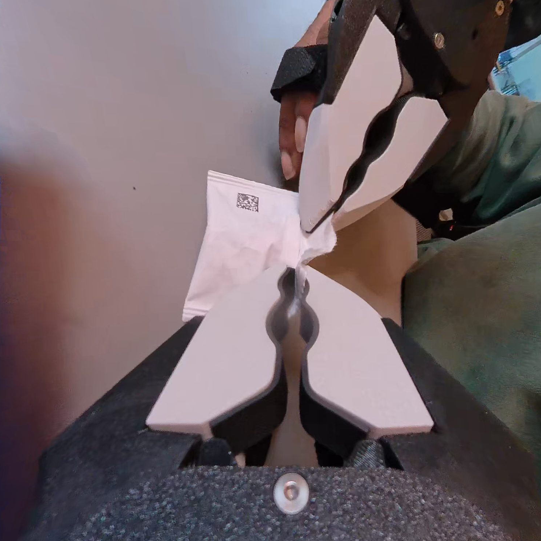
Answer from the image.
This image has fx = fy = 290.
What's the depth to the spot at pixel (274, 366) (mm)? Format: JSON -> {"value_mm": 75}
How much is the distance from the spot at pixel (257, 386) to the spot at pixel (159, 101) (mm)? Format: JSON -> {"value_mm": 145}
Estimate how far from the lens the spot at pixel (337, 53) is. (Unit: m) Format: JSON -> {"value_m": 0.127}
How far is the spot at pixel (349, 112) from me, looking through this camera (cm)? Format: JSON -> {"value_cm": 13.4}
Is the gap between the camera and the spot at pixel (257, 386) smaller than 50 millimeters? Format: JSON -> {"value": false}
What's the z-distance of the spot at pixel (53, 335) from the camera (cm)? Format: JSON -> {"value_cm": 9.8}
